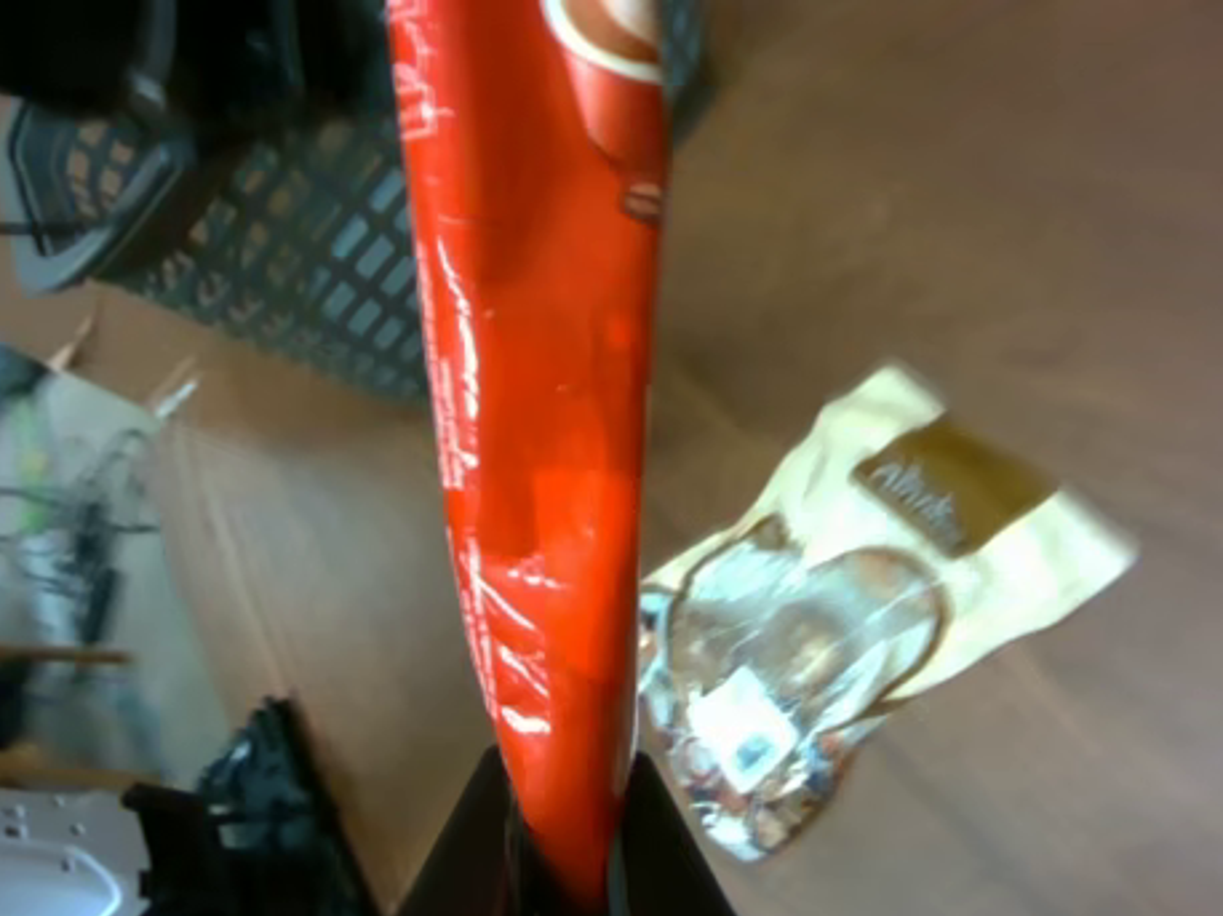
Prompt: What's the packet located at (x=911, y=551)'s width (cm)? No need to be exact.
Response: 13 cm

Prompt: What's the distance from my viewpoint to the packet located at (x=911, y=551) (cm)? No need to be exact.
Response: 40 cm

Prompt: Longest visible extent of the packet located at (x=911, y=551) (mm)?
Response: 221 mm

